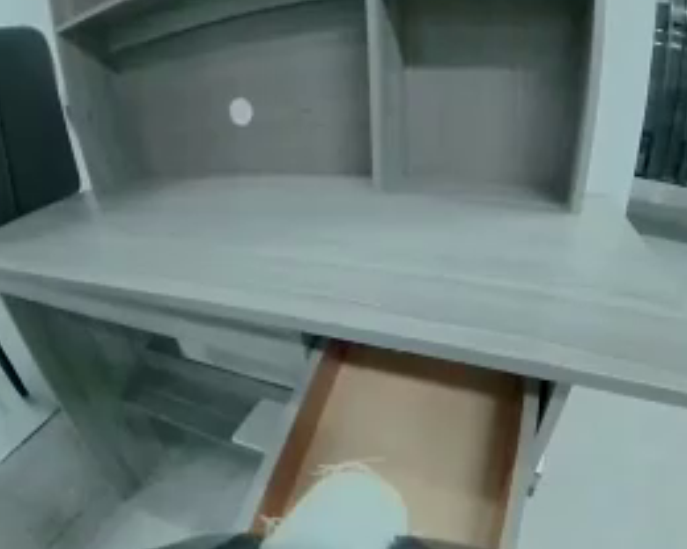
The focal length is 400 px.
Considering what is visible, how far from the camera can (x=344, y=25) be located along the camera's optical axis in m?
0.591

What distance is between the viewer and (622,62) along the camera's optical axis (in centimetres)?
46.3

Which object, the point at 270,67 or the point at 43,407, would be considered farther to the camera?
the point at 43,407

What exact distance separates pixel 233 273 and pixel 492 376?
0.264m

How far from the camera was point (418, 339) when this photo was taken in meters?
0.239

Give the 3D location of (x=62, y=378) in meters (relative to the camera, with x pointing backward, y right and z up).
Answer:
(-0.699, -0.587, -0.197)

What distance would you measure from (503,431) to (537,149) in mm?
424

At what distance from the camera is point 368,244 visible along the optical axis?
1.264 ft

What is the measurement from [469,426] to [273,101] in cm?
62.2

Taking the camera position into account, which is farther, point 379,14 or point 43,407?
point 43,407

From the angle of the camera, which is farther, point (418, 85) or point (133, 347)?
point (133, 347)

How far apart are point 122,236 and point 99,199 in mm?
333

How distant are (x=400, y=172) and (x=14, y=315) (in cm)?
72.6

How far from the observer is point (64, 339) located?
2.310 ft

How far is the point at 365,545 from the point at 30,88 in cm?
104.8

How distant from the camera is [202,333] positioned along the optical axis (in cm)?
39.3

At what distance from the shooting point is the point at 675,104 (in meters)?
2.334

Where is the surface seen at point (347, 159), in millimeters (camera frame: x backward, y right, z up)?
(-687, 7, 199)

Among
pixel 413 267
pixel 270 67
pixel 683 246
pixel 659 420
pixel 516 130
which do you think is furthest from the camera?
pixel 683 246

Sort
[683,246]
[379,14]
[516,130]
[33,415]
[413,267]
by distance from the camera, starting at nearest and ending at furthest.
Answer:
[413,267]
[379,14]
[516,130]
[33,415]
[683,246]

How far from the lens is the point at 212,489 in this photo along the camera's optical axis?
2.956ft

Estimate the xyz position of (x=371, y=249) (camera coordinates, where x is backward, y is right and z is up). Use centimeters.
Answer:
(-37.1, 2.6, 2.4)

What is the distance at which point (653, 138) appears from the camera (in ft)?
8.192
